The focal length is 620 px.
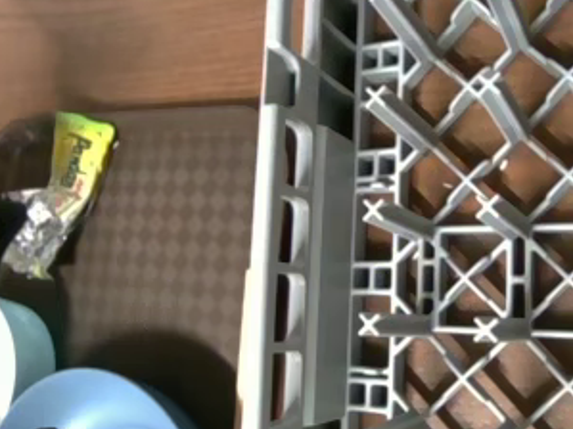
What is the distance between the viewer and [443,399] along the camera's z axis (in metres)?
0.33

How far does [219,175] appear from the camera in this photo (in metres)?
0.44

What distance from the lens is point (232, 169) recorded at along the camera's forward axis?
435 mm

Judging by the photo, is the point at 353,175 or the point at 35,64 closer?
the point at 353,175

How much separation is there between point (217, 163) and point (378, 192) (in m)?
0.13

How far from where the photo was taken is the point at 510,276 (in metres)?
0.32

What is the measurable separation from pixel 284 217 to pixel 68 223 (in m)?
0.24

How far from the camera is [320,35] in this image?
14.18 inches

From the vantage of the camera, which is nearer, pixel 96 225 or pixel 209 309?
pixel 209 309

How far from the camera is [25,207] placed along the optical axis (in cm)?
47.5

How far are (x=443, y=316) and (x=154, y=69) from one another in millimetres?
294

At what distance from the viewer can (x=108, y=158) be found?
0.50m

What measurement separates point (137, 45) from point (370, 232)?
0.26 m

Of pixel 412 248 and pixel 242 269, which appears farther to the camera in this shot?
pixel 242 269

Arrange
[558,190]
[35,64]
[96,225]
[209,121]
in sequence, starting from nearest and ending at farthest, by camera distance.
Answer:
[558,190] < [209,121] < [96,225] < [35,64]

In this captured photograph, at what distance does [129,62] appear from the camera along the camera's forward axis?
1.664ft

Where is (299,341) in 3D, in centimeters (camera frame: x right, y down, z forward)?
(0.7, 6.6, 31.8)

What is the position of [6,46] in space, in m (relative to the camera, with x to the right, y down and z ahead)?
(-0.245, -0.147, 0.588)

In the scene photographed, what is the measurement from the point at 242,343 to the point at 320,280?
97 millimetres

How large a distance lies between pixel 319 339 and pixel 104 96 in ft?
0.95

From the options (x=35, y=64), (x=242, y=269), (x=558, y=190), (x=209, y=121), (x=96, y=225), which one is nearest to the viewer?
(x=558, y=190)

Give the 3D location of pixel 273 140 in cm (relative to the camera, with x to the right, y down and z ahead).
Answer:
(-0.6, -3.5, 30.8)

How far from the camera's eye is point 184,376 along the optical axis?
1.405 feet
